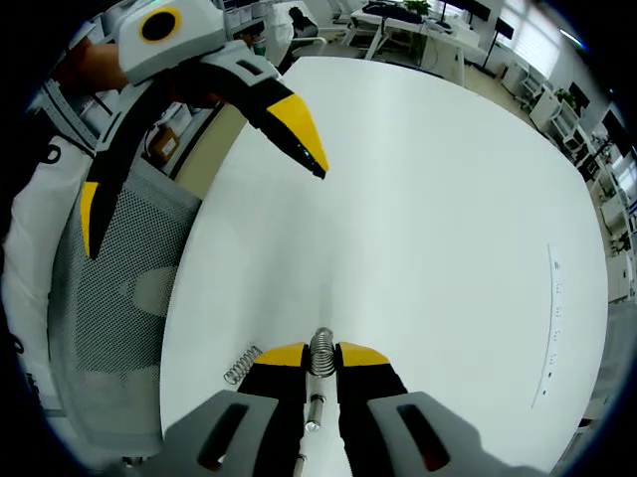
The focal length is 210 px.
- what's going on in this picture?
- a gripper with black and yellow fingers holds a small metal coil over a white table in an office-like room, while another gripper reaches in from the upper left.
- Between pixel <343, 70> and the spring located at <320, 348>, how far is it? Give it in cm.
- 53.7 cm
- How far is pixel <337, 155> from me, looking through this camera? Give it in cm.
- 26.4 cm
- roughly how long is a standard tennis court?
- a standard tennis court is about 23.77 metres (78 feet) long.
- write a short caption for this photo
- robot grippers at a white table
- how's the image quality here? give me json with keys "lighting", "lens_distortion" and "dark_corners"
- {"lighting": "bright", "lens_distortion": "strong fisheye", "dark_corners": true}
